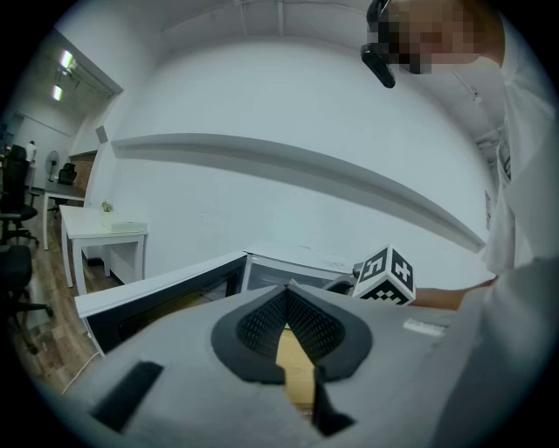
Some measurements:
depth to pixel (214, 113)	62 centimetres
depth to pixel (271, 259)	37 centimetres
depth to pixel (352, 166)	62 centimetres
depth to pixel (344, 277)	25 centimetres
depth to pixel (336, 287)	26 centimetres
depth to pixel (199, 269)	20 centimetres
